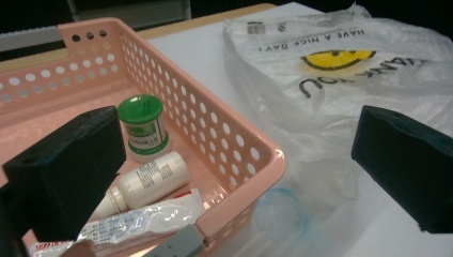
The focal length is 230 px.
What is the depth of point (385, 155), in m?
0.075
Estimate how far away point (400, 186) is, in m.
0.071
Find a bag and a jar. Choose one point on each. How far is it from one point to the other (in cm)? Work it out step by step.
Bag: at (342, 91), depth ≈ 32.3 cm
Jar: at (141, 125), depth ≈ 19.8 cm
Offset in the image plane ≈ 24.1 cm
Depth offset = 32.3 - 19.8 = 12.5 cm
Total distance = sqrt(offset in the image plane^2 + depth offset^2) = sqrt(24.1^2 + 12.5^2) = 27.1 cm
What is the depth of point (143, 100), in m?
0.212
